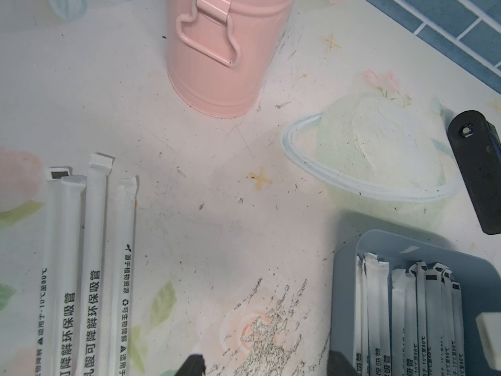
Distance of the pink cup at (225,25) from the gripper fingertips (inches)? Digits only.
6.9
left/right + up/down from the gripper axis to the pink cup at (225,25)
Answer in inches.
1.0 left, 4.8 up
